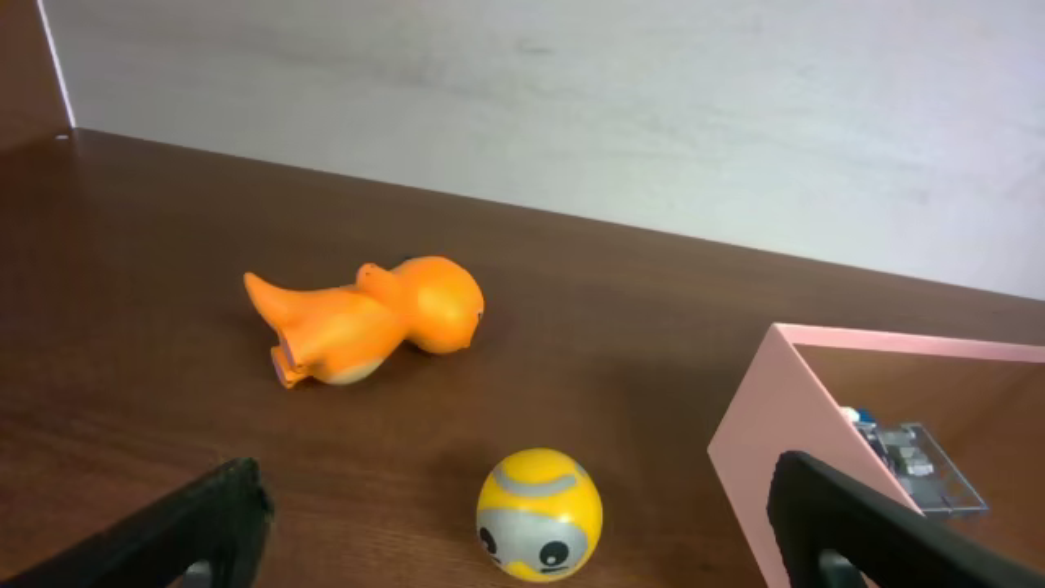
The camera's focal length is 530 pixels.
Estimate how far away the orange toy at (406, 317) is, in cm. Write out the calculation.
True span ≈ 12.9 cm
Edge pixels: (276, 330), (482, 311)
Span in the image = √((482 − 276)² + (330 − 311)²) = 207 px
Depth = focal length × true span ÷ span in the image = 530 × 12.9 ÷ 207 = 33.0 cm
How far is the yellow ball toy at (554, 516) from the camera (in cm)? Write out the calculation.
True span ≈ 5.7 cm
Edge pixels: (477, 516), (601, 516)
Span in the image = 601 − 477 = 124 px
Depth = focal length × true span ÷ span in the image = 530 × 5.7 ÷ 124 = 24.4 cm
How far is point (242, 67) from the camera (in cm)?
57.8
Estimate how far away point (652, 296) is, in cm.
49.6
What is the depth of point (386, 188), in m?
0.61
